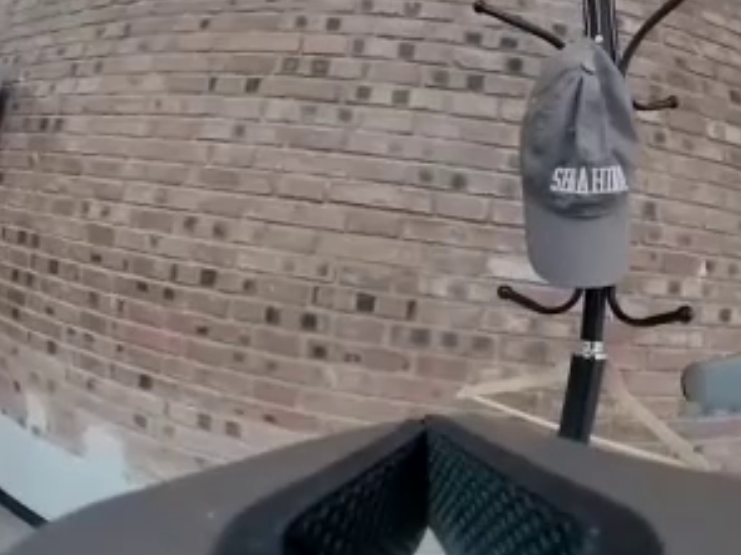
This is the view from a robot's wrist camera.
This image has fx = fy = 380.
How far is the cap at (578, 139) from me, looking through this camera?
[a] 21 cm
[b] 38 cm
[b]

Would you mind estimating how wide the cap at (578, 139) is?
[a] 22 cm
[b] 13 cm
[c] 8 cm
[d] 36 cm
[b]

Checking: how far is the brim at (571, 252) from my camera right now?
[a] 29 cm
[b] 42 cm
[b]

